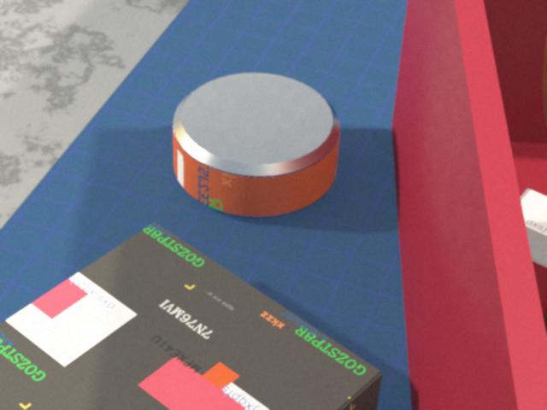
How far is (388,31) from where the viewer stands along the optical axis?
758mm

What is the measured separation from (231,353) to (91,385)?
0.193 feet

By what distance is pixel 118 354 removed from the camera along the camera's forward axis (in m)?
0.51

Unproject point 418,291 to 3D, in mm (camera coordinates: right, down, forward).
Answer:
(62, 37, 530)

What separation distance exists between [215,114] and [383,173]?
95mm

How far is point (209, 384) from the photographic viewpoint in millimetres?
500

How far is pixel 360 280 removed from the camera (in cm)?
59.2

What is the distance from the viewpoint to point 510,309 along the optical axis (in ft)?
1.12

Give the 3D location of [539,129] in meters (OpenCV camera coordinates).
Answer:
(0.143, -0.041, 0.668)

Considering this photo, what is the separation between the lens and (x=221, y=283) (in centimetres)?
54.5

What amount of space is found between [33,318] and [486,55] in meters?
0.22

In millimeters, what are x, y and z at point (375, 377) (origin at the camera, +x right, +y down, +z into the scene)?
(42, 70, 508)

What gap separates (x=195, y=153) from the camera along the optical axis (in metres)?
0.61

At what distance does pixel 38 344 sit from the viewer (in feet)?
1.68

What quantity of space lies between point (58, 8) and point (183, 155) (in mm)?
1435

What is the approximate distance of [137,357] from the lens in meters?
0.51

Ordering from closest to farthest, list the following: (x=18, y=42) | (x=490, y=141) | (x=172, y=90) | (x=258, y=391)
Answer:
(x=490, y=141) < (x=258, y=391) < (x=172, y=90) < (x=18, y=42)

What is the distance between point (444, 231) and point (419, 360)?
0.252ft

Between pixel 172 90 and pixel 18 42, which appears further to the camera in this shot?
pixel 18 42

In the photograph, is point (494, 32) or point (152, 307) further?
point (494, 32)

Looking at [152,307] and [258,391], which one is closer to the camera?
[258,391]

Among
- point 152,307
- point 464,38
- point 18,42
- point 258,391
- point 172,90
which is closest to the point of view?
point 464,38

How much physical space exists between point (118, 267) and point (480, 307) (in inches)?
8.56
